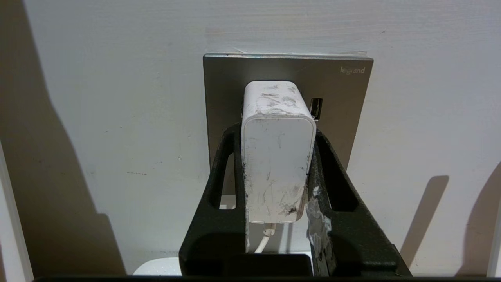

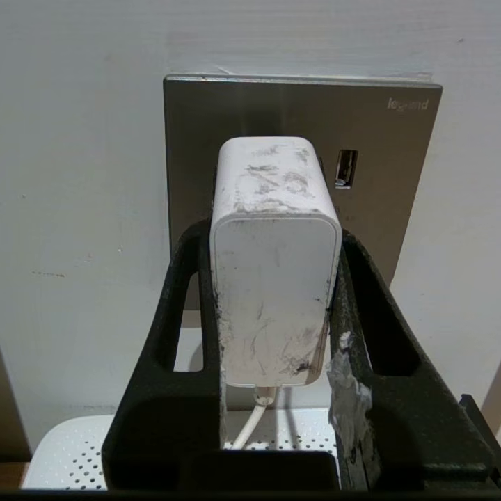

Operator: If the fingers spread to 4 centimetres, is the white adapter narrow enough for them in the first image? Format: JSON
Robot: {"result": true}
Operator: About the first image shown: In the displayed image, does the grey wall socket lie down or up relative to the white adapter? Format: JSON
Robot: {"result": "up"}
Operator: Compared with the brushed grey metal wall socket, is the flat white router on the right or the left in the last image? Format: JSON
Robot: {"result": "left"}
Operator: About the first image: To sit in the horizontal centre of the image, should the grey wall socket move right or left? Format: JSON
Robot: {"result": "left"}
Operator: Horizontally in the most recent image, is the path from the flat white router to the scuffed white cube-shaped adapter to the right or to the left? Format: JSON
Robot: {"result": "right"}
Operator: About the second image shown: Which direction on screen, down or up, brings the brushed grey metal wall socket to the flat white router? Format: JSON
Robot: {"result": "down"}
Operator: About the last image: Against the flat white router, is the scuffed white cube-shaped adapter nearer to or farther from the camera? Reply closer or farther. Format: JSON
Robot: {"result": "closer"}
